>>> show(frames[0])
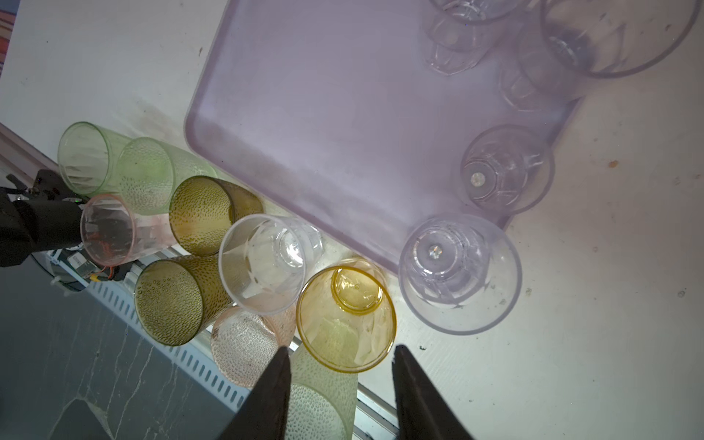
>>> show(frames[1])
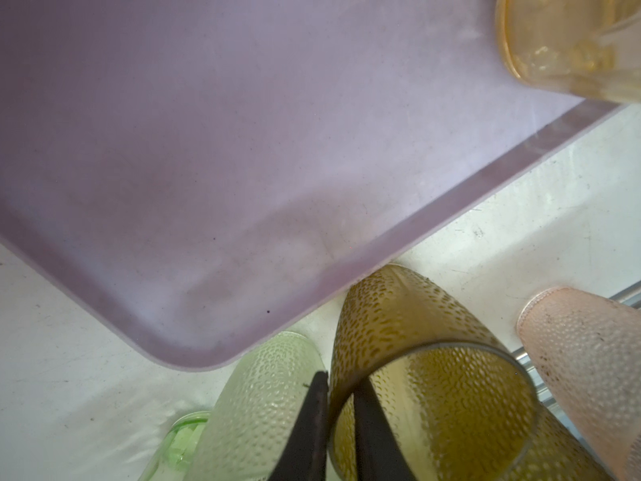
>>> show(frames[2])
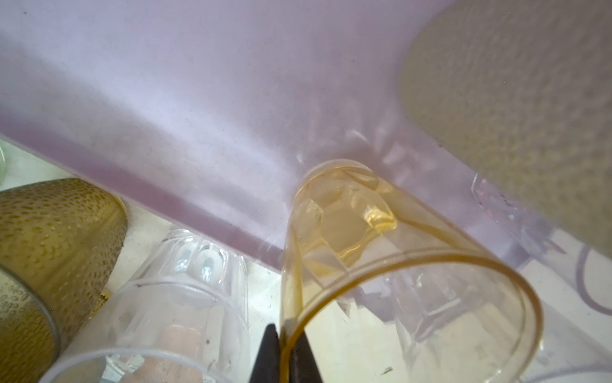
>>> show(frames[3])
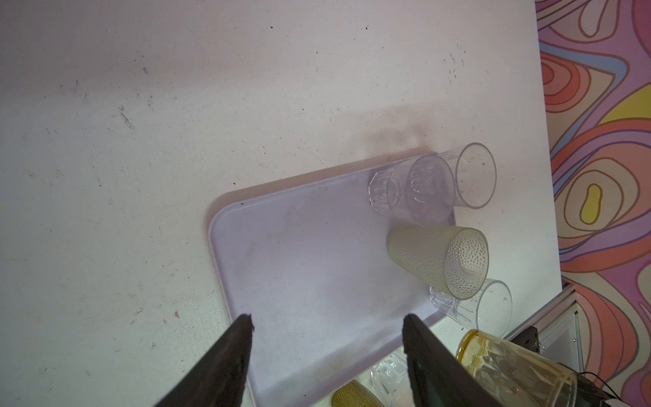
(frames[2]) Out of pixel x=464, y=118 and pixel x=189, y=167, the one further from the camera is pixel x=189, y=167.
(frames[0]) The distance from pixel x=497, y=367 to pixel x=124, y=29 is 60.9 cm.
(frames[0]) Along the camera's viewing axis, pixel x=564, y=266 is 24.3 cm out.
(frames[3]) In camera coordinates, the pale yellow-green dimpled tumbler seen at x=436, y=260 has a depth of 26.5 cm.
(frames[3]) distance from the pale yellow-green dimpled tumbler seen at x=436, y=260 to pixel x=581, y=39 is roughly 64.8 cm
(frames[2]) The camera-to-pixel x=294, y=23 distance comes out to 12.7 cm.
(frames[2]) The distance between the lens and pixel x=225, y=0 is 11.9 cm.
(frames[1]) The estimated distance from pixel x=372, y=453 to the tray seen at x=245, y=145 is 11.3 cm.
